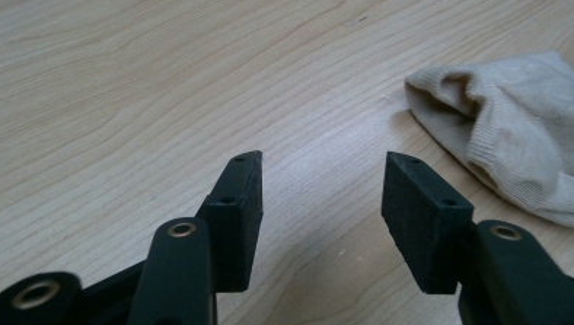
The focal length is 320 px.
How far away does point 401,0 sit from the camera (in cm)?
20.4

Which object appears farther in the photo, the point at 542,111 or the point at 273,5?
the point at 273,5

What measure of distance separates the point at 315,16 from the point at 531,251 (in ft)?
0.591

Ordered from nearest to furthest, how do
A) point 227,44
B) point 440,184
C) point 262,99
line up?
1. point 440,184
2. point 262,99
3. point 227,44

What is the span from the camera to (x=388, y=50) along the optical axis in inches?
7.21

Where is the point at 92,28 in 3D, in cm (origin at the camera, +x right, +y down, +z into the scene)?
(-12.5, -8.6, 20.3)

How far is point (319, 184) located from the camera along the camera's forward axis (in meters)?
0.145

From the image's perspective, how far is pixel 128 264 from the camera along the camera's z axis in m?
0.131

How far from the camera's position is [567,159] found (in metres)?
0.144

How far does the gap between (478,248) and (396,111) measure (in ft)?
0.359

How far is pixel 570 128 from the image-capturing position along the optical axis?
0.463 ft

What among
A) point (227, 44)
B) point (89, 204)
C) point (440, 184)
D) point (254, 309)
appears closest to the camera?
point (440, 184)

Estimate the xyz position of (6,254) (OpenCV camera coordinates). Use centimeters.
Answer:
(-11.8, 3.9, 13.5)

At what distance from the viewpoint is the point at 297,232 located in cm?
13.4

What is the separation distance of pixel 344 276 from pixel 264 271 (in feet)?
0.105

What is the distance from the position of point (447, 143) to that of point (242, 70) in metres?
0.115

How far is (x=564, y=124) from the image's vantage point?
0.141 m

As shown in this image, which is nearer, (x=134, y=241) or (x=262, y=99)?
(x=134, y=241)

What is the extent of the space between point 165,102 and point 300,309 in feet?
0.407

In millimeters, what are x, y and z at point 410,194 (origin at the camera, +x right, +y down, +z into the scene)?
(33, 8, 83)

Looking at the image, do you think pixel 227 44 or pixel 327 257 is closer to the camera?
pixel 327 257

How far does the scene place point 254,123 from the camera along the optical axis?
0.532 feet

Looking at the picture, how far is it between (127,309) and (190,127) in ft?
0.365
